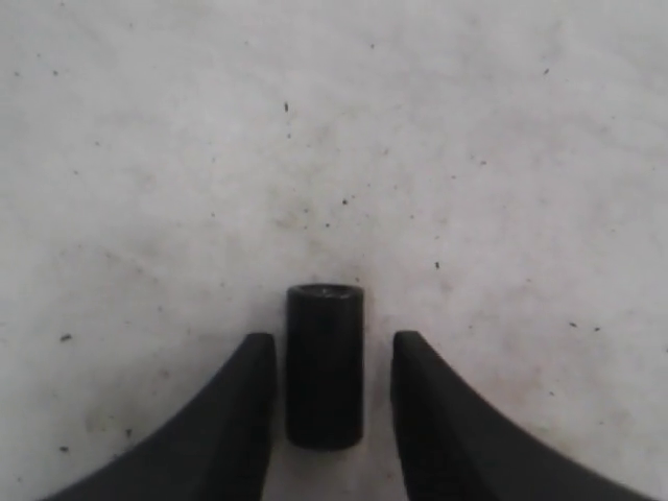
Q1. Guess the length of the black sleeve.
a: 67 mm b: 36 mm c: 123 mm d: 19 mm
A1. b

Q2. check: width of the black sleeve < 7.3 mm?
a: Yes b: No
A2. b

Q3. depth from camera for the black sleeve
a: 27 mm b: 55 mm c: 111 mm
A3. c

